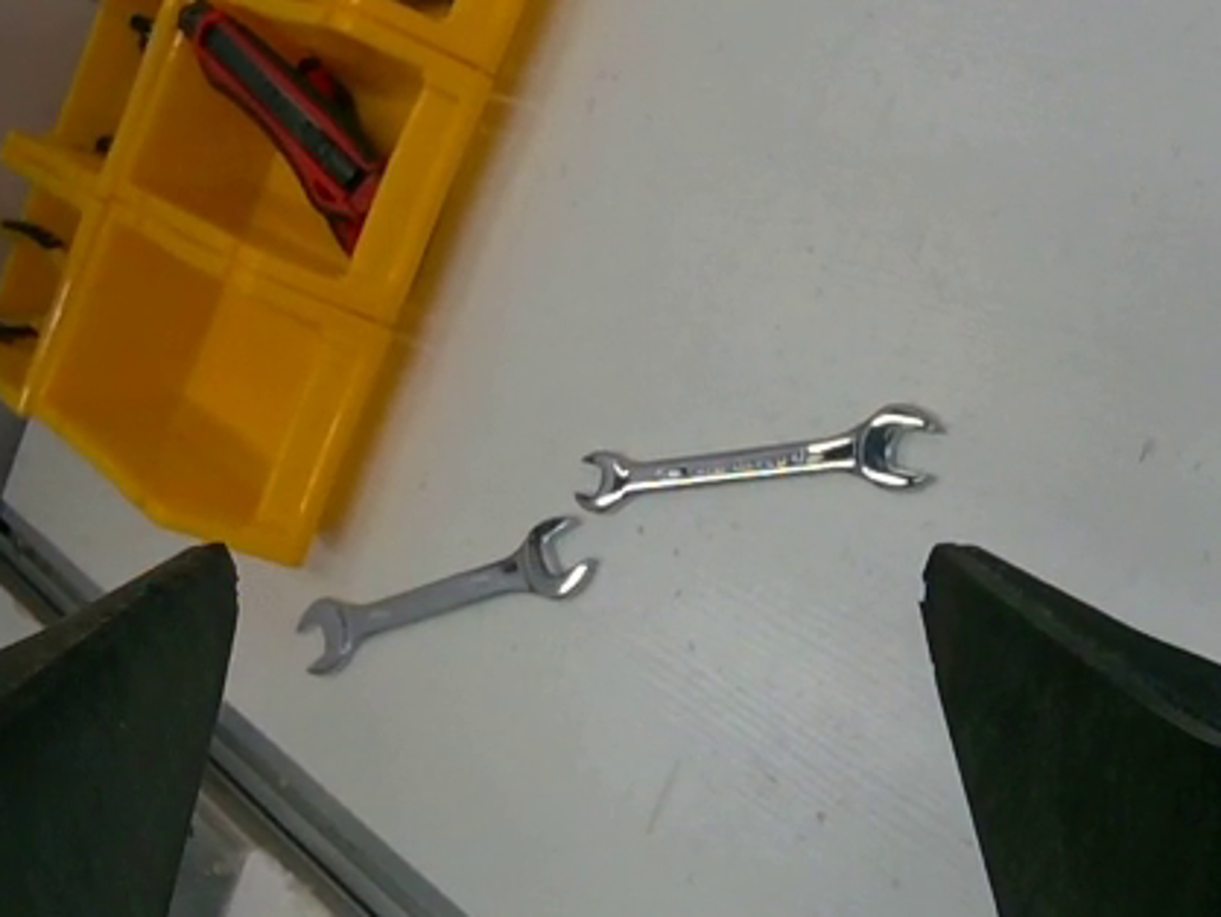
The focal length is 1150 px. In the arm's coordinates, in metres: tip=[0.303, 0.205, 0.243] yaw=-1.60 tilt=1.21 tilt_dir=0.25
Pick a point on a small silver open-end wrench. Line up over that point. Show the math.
Small silver open-end wrench: at (857, 451)
Going straight down, the gripper lands at: (1078, 652)
Error right in the image ≈ -0.065 m
Error up in the image ≈ 0.070 m
Image right, in the arm's axes = (cos(yaw), sin(yaw)) = (cos(-1.60), sin(-1.60)) = (-0.029, -1.000)
Image up, in the arm's axes = (-sin(yaw), cos(yaw)) = (1.000, -0.029)
Move = error right × image right + error up × image up = -0.065 × (-0.029, -1.000) + 0.070 × (1.000, -0.029) = (0.072, 0.063) m
Target = tip + move = (0.303, 0.205) + (0.072, 0.063) = (0.375, 0.268) m
Distance to move = √(0.072² + 0.063²) = 0.096 m
Lined up already (within 0.02 m)? 0.096 ≥ 0.02, so no
